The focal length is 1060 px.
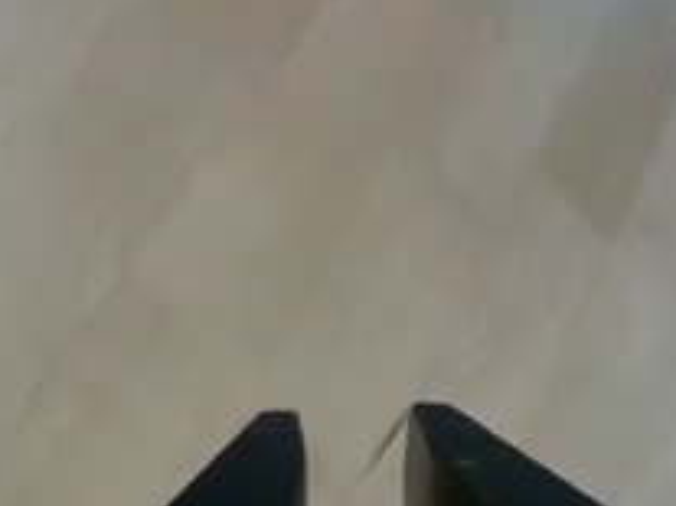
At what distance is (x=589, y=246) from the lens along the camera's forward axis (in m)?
0.405

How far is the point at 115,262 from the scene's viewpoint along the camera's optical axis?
0.973 feet

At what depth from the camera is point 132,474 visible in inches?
11.15

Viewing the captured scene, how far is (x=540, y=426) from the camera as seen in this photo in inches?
14.56

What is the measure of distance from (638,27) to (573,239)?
10.9 cm

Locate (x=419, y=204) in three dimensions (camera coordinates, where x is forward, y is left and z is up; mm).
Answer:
(364, -26, 16)

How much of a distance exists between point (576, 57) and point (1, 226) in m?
0.246

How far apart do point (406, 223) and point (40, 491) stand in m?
0.153

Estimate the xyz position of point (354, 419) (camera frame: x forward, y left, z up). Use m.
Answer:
(0.328, -0.004, -0.052)

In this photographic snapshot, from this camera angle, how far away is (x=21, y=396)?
272mm

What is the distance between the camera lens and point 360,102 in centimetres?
36.1

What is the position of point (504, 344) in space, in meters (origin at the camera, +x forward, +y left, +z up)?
(0.369, -0.056, -0.032)

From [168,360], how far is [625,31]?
25.4 centimetres

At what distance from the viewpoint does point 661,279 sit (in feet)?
1.387

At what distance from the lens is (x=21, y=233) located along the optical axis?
0.283 m

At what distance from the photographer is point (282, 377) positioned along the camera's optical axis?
1.042 feet

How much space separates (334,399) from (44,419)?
9.3 cm
